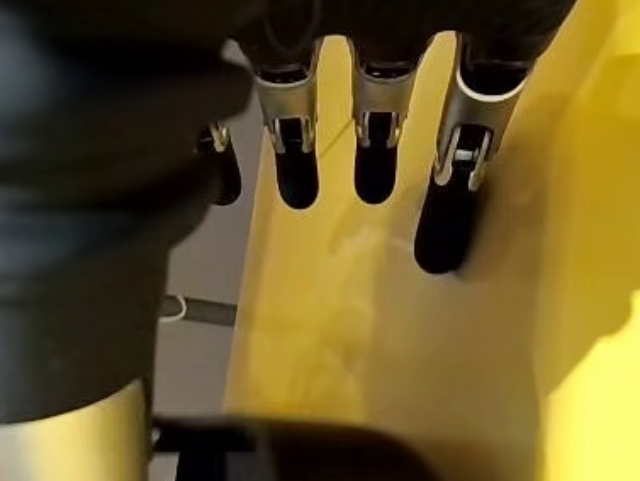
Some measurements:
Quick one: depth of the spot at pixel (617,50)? About 5 inches from the camera.
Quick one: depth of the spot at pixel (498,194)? About 6 inches from the camera.
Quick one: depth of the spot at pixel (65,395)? About 3 inches from the camera.
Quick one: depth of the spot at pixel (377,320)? About 6 inches from the camera.
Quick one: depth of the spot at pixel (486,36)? About 3 inches from the camera.
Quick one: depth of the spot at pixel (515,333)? About 5 inches from the camera.
